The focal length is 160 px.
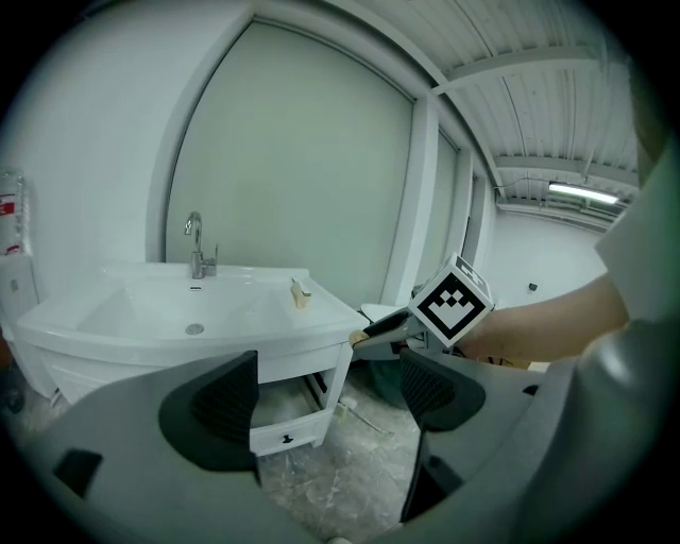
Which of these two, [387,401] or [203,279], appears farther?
[387,401]

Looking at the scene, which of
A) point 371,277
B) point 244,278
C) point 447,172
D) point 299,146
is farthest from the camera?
point 447,172

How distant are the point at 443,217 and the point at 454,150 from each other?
92.4 centimetres

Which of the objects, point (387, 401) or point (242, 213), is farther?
point (387, 401)

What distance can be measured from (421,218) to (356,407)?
4.678 feet

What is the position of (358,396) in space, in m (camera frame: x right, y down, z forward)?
(0.147, 0.847, 0.924)

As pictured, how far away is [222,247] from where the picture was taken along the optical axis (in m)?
0.684

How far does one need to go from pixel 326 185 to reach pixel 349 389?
133.1cm

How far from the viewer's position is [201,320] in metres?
0.479

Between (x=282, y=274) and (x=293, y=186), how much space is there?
1.531 feet

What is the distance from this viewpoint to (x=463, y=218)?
155.9 centimetres

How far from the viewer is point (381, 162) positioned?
3.287 feet

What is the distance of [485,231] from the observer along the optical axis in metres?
2.053

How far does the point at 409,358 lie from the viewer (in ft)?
0.325

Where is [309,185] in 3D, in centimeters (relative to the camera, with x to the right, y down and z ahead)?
(-14.9, -47.6, 81.6)

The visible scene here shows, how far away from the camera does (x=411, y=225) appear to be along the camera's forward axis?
45.30 inches

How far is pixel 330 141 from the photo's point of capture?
79.3 cm

